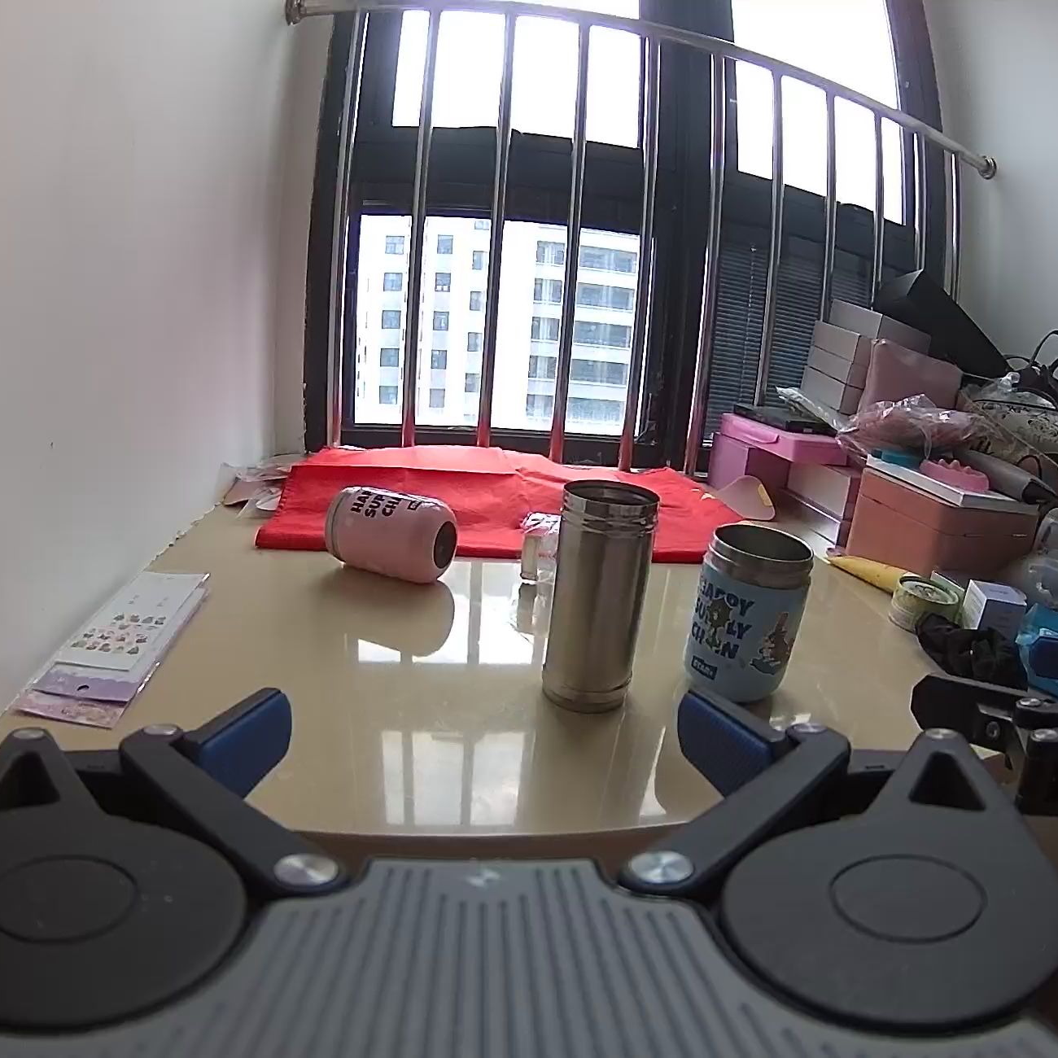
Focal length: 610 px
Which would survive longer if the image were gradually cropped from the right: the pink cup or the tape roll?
the pink cup

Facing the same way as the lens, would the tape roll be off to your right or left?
right

